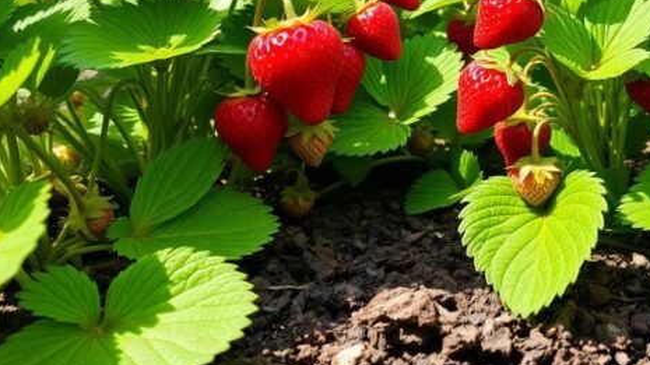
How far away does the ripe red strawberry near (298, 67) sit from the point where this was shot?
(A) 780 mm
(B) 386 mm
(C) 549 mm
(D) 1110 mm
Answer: B
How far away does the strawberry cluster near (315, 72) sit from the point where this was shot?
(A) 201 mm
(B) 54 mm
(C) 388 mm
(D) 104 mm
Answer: C
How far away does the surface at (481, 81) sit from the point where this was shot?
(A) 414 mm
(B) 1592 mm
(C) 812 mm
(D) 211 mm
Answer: A
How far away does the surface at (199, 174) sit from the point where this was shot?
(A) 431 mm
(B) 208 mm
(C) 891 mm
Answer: A
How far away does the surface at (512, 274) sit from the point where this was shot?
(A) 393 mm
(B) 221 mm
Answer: A
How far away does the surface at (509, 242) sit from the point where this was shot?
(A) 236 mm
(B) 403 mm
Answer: B
